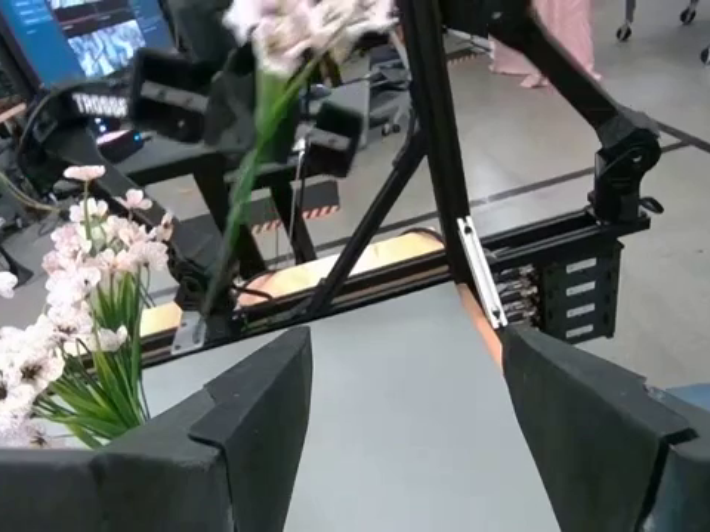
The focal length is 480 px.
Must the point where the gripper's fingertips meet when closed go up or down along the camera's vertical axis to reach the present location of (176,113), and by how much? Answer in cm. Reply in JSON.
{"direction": "up", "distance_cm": 14.1}

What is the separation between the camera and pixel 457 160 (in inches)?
24.27

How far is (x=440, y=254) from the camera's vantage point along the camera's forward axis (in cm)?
75.2

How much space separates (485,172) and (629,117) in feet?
7.991

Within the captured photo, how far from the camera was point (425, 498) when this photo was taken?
0.445 meters

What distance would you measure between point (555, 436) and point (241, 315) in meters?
0.685

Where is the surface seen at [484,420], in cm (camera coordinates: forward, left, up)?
(50.0, -13.6, -16.3)

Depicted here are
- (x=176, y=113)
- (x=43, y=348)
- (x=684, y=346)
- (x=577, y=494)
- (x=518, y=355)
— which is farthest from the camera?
(x=684, y=346)

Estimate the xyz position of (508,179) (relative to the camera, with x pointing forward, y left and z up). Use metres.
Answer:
(2.830, -0.908, 0.512)

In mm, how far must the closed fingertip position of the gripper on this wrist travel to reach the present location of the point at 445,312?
558

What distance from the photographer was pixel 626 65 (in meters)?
3.936

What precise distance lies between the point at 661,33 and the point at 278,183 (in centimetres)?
481.7

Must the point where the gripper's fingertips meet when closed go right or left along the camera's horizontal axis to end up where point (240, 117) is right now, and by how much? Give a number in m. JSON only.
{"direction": "left", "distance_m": 0.096}

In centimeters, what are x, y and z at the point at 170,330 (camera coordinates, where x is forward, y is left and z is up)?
(77.0, 29.5, -10.3)

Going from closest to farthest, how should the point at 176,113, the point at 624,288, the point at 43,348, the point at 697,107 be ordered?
the point at 43,348
the point at 176,113
the point at 624,288
the point at 697,107

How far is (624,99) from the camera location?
3381 mm

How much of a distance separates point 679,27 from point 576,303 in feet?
16.737

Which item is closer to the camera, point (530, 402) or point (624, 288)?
point (530, 402)

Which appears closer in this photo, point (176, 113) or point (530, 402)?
point (530, 402)

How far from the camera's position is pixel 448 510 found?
43.1 cm

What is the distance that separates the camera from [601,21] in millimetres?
5113

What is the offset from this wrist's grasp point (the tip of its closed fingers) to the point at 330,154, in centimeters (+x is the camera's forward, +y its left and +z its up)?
(31.7, 3.3, 11.9)

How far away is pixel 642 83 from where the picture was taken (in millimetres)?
3550

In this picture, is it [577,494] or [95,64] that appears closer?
[577,494]

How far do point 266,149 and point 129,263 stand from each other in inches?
5.29

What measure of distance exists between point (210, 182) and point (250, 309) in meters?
0.554

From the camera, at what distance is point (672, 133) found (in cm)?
279.8
